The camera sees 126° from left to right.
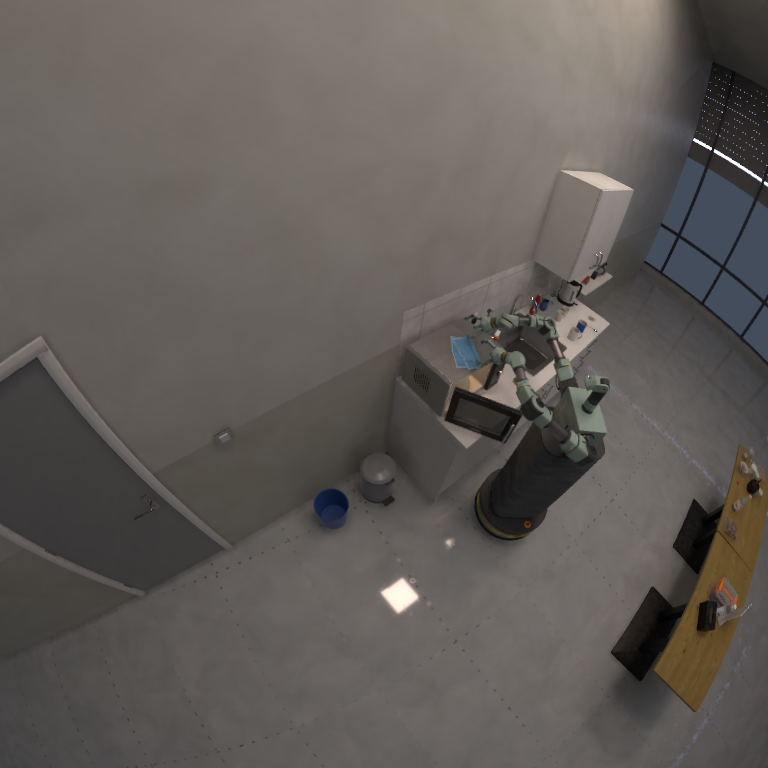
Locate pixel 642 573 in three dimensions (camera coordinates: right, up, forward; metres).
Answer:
(2.204, -1.615, 2.092)

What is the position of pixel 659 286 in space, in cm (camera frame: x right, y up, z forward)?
(570.8, 202.0, 546.7)

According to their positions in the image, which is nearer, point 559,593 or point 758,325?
point 559,593

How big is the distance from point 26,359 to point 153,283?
0.49m

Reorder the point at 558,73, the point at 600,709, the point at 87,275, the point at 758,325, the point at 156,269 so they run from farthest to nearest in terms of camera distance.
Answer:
1. the point at 758,325
2. the point at 600,709
3. the point at 558,73
4. the point at 156,269
5. the point at 87,275

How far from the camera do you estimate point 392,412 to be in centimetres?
241.6

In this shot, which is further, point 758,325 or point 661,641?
point 758,325

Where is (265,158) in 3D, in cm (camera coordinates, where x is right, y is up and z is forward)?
(-34.8, 66.3, 83.8)

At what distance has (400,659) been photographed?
70.32 inches

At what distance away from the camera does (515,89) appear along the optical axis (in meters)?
1.14

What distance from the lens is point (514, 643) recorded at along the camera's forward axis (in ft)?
6.04

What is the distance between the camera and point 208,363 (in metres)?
1.20

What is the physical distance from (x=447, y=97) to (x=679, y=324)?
6.19 m

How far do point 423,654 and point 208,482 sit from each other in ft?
5.71

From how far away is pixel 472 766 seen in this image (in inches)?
48.24

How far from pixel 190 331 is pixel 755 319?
28.458 feet

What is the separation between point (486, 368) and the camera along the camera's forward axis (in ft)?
6.58

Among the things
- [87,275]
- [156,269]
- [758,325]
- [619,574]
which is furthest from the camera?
[758,325]

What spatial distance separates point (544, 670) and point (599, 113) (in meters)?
3.93

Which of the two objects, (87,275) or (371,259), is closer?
(87,275)

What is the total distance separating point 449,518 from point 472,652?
1.04 meters

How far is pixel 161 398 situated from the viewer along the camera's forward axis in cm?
113.4

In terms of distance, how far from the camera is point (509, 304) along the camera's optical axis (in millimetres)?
2540
